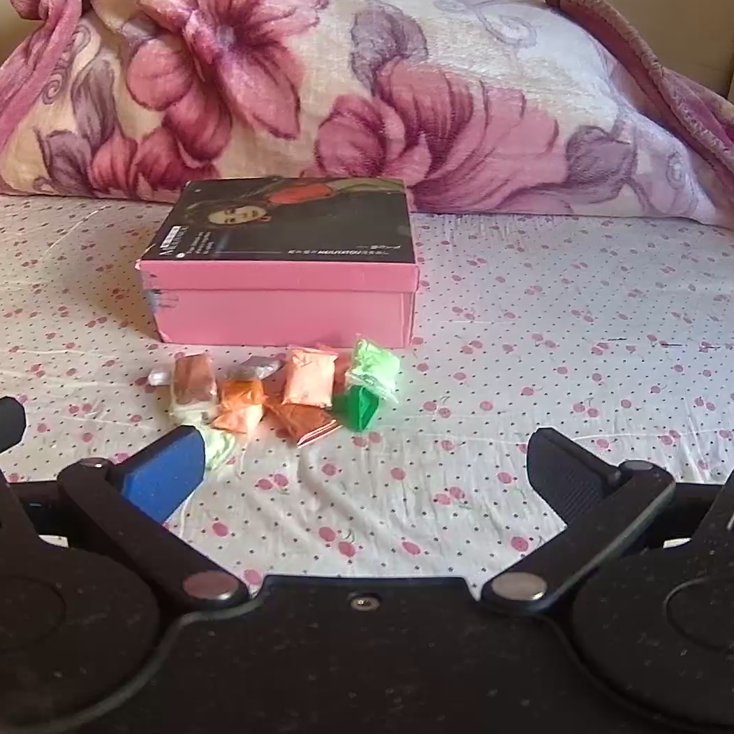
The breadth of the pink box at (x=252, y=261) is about 27.4 cm.
